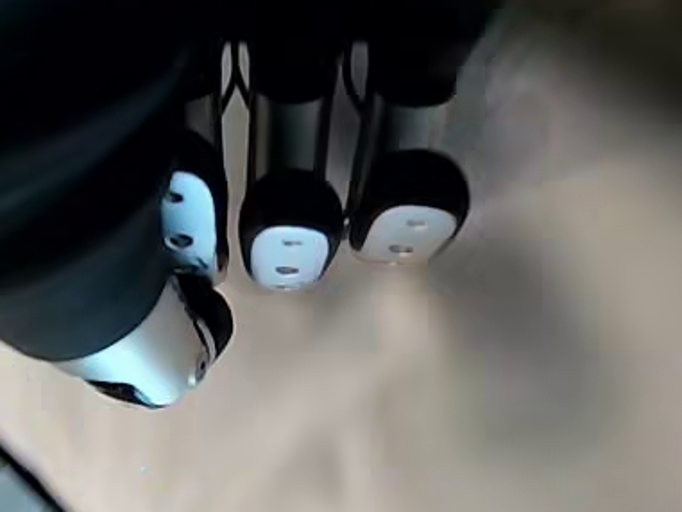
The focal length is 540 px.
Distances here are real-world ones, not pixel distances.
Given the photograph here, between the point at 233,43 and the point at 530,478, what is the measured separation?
0.122 m

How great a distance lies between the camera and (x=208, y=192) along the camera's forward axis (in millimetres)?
79

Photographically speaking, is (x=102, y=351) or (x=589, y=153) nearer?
(x=102, y=351)

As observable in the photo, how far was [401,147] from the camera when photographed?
96mm

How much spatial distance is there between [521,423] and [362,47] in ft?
0.321

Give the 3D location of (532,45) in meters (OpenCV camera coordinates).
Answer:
(0.041, -0.046, 0.140)

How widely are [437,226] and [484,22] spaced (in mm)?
31

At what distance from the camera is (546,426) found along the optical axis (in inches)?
5.48

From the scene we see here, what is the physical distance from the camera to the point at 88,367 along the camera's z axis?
75 millimetres

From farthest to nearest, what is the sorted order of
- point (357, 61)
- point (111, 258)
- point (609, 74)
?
1. point (609, 74)
2. point (357, 61)
3. point (111, 258)

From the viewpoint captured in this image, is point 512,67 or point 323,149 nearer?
point 323,149

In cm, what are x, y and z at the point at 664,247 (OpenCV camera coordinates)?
(6.9, -0.1, 13.3)

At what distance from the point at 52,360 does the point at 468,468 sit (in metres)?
0.115

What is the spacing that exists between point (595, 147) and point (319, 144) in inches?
2.88

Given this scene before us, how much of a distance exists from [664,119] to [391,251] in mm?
69

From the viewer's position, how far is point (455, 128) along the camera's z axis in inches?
5.87

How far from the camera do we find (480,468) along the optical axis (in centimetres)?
14.5

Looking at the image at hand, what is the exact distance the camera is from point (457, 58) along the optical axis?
0.310 ft

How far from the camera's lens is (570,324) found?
0.137 meters

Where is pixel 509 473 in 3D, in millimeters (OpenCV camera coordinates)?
(43, 56, 142)

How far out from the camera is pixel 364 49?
0.099 metres

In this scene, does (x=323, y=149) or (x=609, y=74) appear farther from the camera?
(x=609, y=74)

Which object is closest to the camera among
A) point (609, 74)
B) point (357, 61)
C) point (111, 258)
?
point (111, 258)
